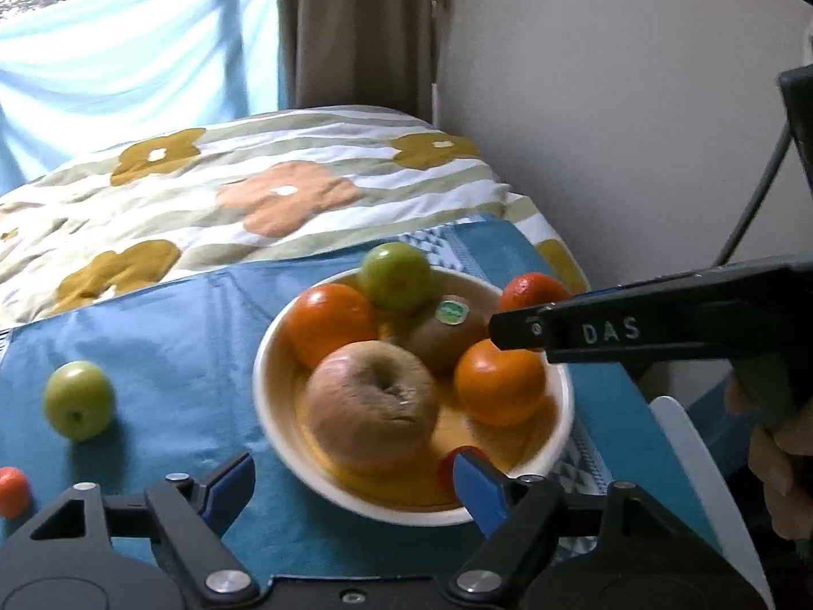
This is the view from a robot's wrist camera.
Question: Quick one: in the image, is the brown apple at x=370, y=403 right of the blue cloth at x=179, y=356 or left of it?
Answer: right

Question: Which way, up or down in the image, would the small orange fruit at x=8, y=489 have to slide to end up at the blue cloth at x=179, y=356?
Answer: up

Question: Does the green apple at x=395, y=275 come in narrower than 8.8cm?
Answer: yes

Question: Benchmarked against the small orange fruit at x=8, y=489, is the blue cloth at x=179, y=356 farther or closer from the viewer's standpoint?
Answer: farther

